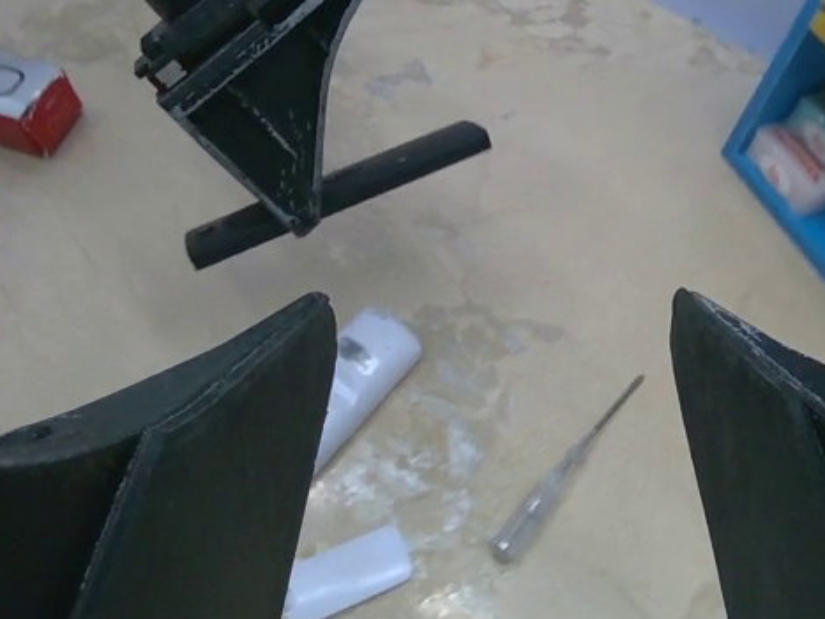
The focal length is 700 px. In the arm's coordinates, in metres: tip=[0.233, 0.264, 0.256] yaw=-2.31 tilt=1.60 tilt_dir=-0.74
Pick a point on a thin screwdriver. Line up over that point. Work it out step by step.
Thin screwdriver: pixel (518, 534)
Where the gripper would land: (431, 591)
Offset right in the picture ≈ 0.042 m
Offset up in the picture ≈ 0.028 m
Picture right, in the arm's axes = (cos(yaw), sin(yaw)) = (cos(-2.31), sin(-2.31)) = (-0.674, -0.739)
Picture up, in the arm's axes = (-sin(yaw), cos(yaw)) = (0.739, -0.674)
Move = offset right × picture right + offset up × picture up = 0.042 × (-0.674, -0.739) + 0.028 × (0.739, -0.674) = (-0.008, -0.050) m
Target = tip + move = (0.233, 0.264) + (-0.008, -0.050) = (0.225, 0.214) m
Length of the move = √((-0.008)² + (-0.050)²) = 0.051 m
Already lined up (within 0.02 m)? 0.051 ≥ 0.02, so no
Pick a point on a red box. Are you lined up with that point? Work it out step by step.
Red box: pixel (0, 98)
Where the gripper would land: (431, 591)
Offset right in the picture ≈ -0.284 m
Offset up in the picture ≈ 0.249 m
Picture right, in the arm's axes = (cos(yaw), sin(yaw)) = (cos(-2.31), sin(-2.31)) = (-0.674, -0.739)
Picture up, in the arm's axes = (-sin(yaw), cos(yaw)) = (0.739, -0.674)
Move = offset right × picture right + offset up × picture up = -0.284 × (-0.674, -0.739) + 0.249 × (0.739, -0.674) = (0.375, 0.042) m
Target = tip + move = (0.233, 0.264) + (0.375, 0.042) = (0.608, 0.306) m
Length of the move = √(0.375² + 0.042²) = 0.377 m
Lined up (within 0.02 m)? 0.377 ≥ 0.02, so no
